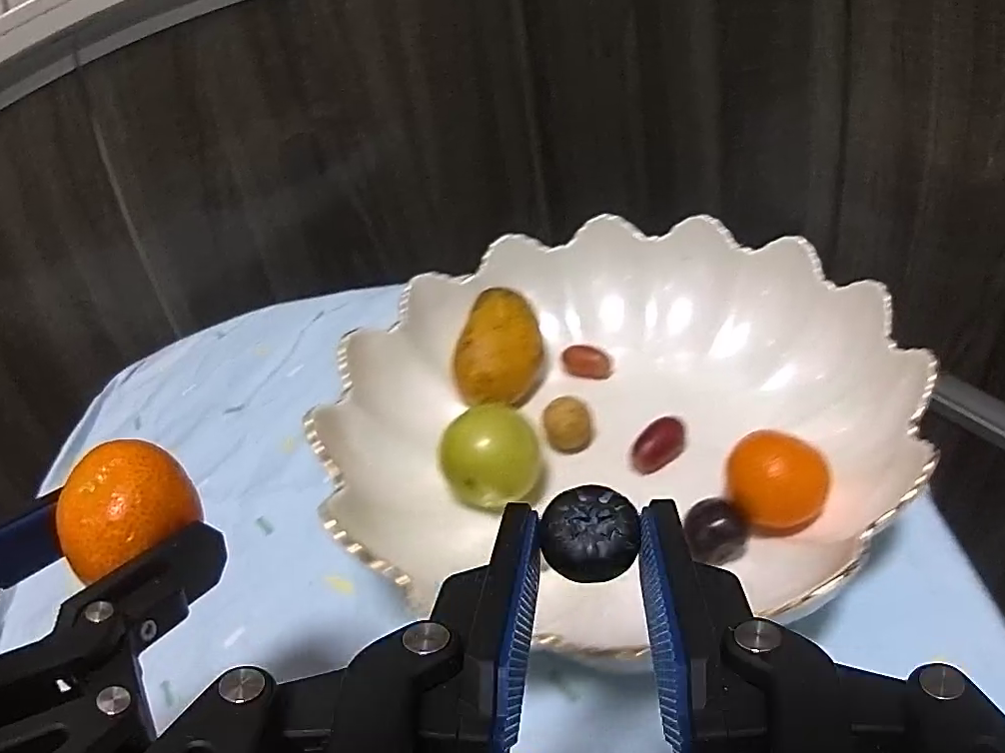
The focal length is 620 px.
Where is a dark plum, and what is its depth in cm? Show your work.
Location: (591, 524)
Edges: (590, 484), (590, 582)
Span in the image = 582 - 484 = 98 px
Physical span: about 2.0 cm
Depth = focal length * physical span / span in the image = 620 * 2.0 / 98 = 12.7 cm
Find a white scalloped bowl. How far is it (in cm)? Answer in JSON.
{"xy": [719, 335], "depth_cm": 35.7}
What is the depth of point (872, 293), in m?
0.290
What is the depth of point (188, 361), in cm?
42.8
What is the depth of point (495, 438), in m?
0.267
